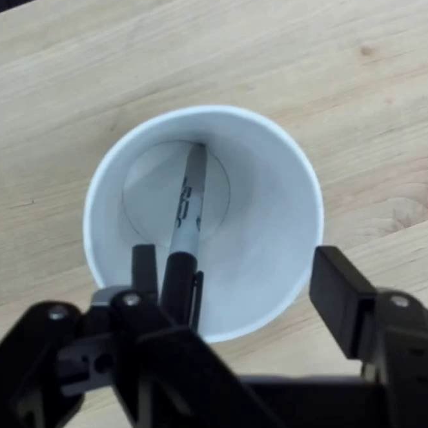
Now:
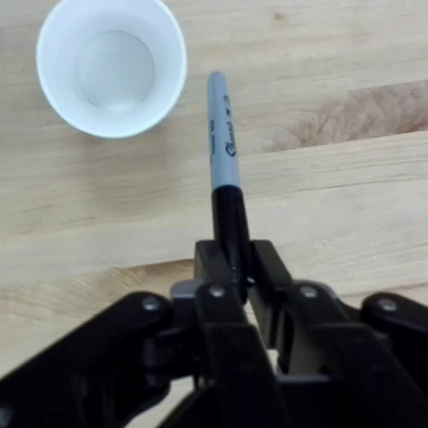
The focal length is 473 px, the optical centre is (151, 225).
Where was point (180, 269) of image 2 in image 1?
hidden
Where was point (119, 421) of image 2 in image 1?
on the gripper
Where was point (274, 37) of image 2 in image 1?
[366, 80]
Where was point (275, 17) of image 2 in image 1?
[362, 53]
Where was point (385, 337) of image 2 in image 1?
on the gripper
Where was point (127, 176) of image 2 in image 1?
hidden
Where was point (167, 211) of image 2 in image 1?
[263, 341]
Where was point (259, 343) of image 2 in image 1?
on the gripper
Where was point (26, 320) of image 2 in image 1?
out of view
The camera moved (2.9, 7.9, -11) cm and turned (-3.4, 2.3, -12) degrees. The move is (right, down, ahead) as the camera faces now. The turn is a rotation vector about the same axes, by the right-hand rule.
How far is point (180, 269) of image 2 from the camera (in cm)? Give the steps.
In image 1: hidden, so can't triangulate
Estimated depth ≈ 42.8 cm
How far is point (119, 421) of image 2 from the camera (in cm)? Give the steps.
In image 1: it moves with the camera, so can't triangulate
Estimated depth ≈ 11.2 cm
